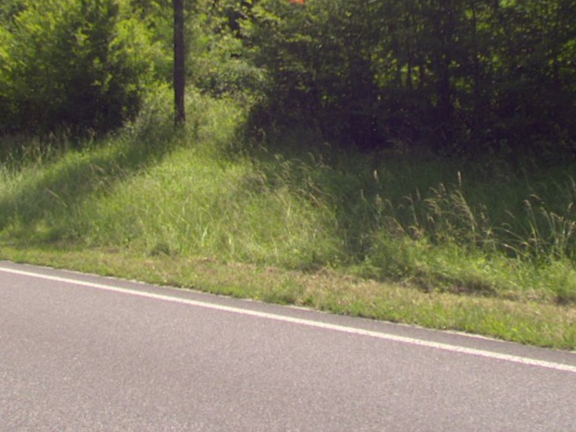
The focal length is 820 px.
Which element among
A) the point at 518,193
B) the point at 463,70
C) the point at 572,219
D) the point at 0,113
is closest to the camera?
the point at 572,219

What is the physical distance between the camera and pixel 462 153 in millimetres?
15216

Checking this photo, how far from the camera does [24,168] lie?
64.3 ft

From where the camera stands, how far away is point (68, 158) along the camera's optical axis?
765 inches

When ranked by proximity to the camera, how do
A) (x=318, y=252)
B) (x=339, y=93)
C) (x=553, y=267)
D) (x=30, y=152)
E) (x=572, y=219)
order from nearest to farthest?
(x=553, y=267)
(x=318, y=252)
(x=572, y=219)
(x=339, y=93)
(x=30, y=152)

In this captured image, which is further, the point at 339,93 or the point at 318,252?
the point at 339,93

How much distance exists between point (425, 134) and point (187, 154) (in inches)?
205

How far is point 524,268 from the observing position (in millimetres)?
9323

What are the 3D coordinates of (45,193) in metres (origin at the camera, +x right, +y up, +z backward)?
(-4.81, 0.43, -16.01)

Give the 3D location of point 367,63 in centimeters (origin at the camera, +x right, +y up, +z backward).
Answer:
(168, 316, -1722)

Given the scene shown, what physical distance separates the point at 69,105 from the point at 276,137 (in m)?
6.56

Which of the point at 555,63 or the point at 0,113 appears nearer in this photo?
the point at 555,63

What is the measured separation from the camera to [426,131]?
15328mm

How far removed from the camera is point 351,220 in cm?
1210

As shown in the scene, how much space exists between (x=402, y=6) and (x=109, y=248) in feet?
22.7

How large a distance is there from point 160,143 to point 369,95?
535cm

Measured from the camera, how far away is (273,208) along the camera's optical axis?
13483 millimetres

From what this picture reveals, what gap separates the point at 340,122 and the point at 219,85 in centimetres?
972

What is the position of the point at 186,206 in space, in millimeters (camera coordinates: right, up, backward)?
(-1705, 175, -13719)

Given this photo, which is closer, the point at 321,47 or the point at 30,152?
the point at 321,47

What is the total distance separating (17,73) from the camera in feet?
72.7

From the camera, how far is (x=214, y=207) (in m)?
13.8

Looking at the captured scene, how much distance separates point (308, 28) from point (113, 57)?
7.17 metres
